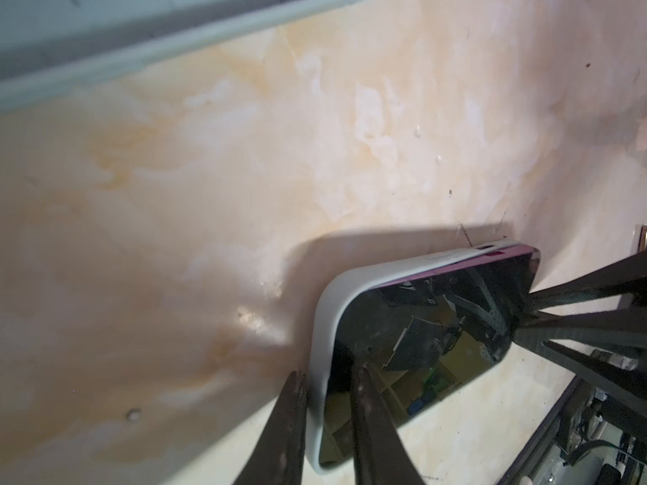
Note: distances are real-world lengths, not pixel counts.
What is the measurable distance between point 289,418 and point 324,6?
10.4cm

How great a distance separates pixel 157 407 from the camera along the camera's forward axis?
80 mm

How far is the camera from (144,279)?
2.82 inches

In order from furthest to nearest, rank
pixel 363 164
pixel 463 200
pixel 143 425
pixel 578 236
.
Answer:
pixel 578 236 → pixel 463 200 → pixel 363 164 → pixel 143 425

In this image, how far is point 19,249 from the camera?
5.8 cm

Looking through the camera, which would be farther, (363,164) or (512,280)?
(512,280)

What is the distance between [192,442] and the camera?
0.290ft

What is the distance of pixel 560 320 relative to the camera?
0.155 meters

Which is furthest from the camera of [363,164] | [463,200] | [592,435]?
[592,435]

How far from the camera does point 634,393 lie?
14.9 centimetres

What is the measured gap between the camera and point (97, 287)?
0.219 feet

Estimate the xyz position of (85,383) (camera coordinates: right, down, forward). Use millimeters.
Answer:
(-57, 32, 70)

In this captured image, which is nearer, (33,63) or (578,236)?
(33,63)

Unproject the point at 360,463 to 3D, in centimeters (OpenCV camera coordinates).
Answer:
(1.0, 5.5, 7.8)

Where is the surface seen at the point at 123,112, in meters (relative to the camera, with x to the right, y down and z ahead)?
(-0.044, -0.027, 0.062)

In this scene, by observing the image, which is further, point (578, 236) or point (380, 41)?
point (578, 236)

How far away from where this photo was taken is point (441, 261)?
113 millimetres

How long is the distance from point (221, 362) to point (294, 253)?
38mm

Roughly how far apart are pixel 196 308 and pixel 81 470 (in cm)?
4.4

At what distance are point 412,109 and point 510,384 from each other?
0.218 metres

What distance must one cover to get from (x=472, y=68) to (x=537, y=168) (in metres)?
0.090

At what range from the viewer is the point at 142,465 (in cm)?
8.2

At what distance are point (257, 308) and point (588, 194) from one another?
29.1 cm
